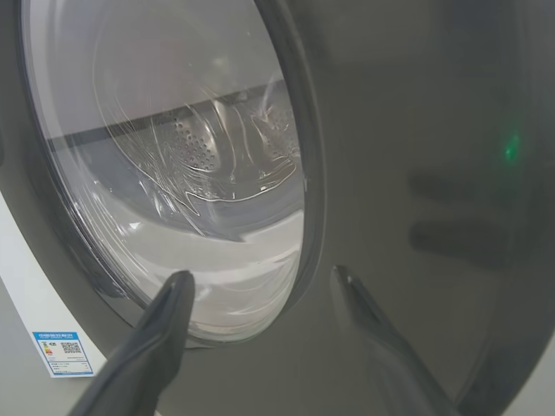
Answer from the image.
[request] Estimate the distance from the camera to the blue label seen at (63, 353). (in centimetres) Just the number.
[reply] 52.7
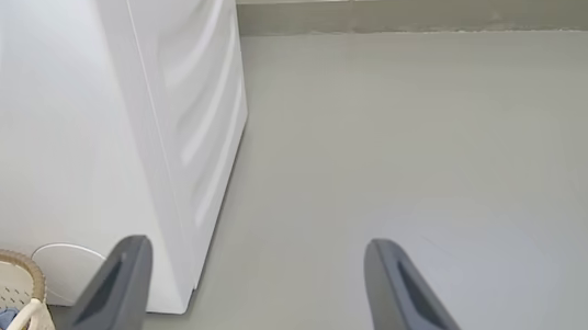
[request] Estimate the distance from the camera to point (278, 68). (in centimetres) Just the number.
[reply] 105.5
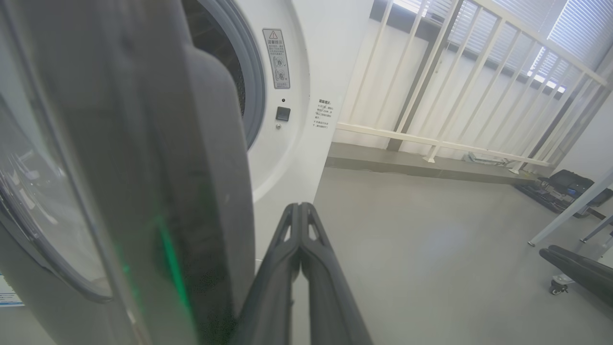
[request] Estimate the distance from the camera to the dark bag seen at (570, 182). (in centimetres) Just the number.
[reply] 162.7
